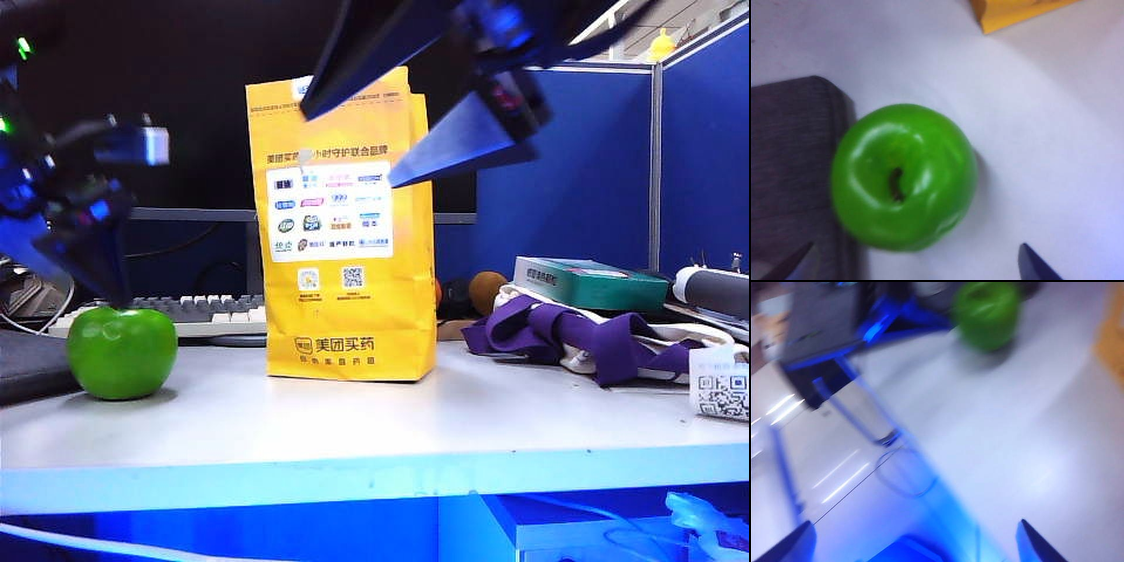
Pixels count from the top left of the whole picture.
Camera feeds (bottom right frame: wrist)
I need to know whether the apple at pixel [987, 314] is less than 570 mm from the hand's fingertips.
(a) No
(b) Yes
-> b
